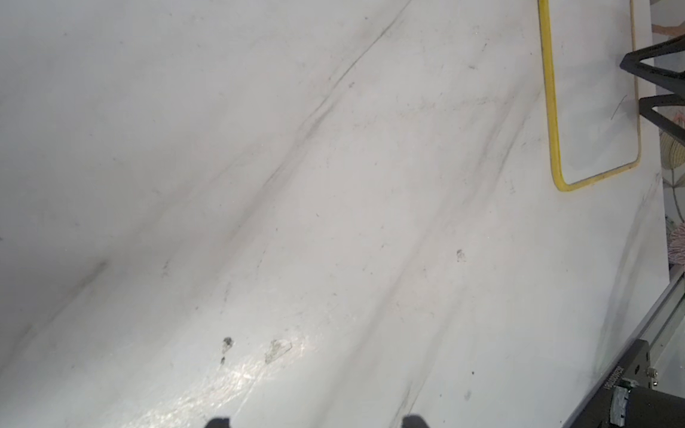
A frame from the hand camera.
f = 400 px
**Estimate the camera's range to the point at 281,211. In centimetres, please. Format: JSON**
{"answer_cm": 17.1}

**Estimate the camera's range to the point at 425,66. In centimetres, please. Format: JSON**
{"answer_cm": 23.4}

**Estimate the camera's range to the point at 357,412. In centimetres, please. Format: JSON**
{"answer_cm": 20.1}

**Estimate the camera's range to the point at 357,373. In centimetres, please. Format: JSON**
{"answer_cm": 20.0}

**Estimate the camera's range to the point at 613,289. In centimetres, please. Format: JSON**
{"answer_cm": 42.9}

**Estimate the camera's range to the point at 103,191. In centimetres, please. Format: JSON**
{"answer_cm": 12.7}

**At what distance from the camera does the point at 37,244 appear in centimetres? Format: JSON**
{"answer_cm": 11.6}

